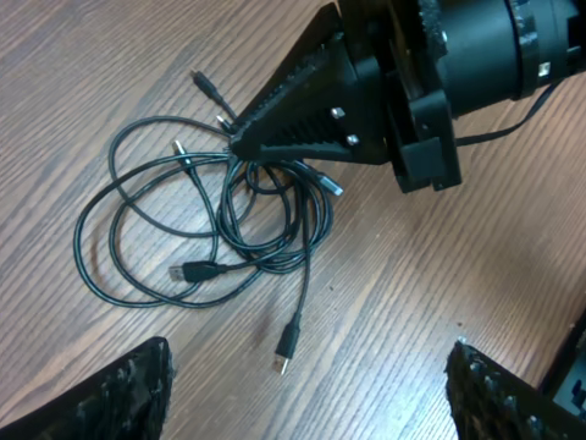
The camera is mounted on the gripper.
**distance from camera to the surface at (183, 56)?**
38.4cm

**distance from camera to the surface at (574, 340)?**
38.9cm

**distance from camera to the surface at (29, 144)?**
35.0cm

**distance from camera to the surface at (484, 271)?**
39.5cm

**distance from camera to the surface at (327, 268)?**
37.2cm

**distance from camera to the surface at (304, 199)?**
37.8cm

